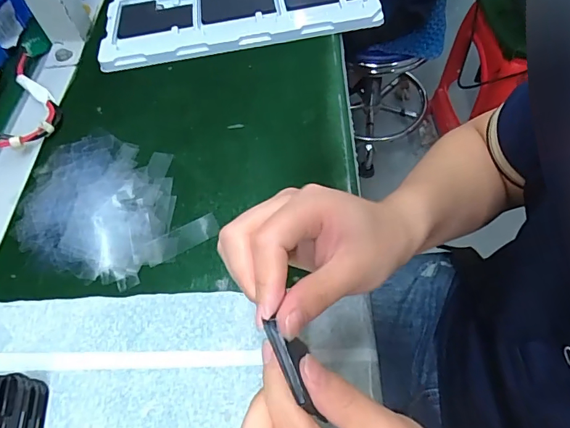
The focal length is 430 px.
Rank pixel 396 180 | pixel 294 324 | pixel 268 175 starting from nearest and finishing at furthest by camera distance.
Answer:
pixel 294 324 < pixel 268 175 < pixel 396 180

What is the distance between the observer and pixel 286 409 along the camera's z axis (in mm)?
188

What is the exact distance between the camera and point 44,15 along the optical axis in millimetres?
452

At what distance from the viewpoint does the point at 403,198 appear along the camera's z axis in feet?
0.930

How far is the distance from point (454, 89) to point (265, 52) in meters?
1.018

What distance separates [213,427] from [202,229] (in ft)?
0.461

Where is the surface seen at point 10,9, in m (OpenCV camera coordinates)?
(-0.320, -0.239, 0.478)

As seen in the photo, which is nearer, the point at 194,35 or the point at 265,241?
the point at 265,241

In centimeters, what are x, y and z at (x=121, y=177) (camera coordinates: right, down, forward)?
(-14.8, -3.4, 38.6)

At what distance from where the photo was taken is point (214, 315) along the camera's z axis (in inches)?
12.50

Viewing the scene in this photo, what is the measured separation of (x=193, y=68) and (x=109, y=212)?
190 mm

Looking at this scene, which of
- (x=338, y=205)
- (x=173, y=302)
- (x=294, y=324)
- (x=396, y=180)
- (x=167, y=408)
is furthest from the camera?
(x=396, y=180)

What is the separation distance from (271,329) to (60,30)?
1.478 feet

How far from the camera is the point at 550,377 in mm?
272

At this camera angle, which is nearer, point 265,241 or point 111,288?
point 265,241

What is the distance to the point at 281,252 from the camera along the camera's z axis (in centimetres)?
20.6

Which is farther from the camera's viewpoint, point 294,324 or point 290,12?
point 290,12

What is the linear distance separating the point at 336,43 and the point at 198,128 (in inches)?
7.05

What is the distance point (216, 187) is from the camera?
372 mm

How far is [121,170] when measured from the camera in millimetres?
391

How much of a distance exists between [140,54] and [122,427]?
35.5 cm

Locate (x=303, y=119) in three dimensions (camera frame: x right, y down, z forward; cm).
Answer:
(1.7, -9.1, 40.1)

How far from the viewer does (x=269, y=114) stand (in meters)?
0.408
